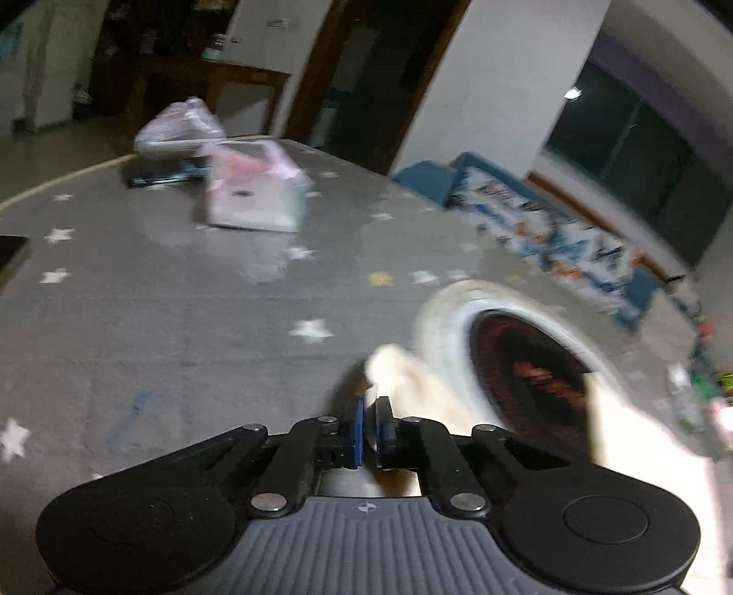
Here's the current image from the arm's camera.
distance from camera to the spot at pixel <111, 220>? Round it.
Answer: 9 in
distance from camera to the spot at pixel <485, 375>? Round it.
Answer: 11 in
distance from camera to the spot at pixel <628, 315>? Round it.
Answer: 71 in
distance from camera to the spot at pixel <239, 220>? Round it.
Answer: 11 in
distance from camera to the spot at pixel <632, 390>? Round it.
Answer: 14 in
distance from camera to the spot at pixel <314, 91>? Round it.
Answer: 79 in
